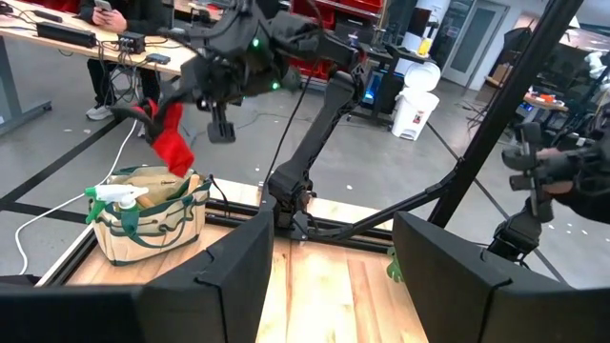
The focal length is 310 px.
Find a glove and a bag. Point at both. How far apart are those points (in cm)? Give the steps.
Glove: at (162, 122), depth ≈ 53.2 cm
Bag: at (140, 233), depth ≈ 53.0 cm
Gap across the image ≈ 19.7 cm
Depth gap = 53.2 - 53.0 = 0.2 cm
Total distance = sqrt(gap across the image^2 + depth gap^2) = sqrt(19.7^2 + 0.2^2) = 19.7 cm
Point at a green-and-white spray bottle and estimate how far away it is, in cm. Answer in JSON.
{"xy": [119, 193], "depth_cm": 51.9}
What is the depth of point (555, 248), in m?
2.689
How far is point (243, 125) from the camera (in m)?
3.289
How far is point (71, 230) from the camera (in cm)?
160.4
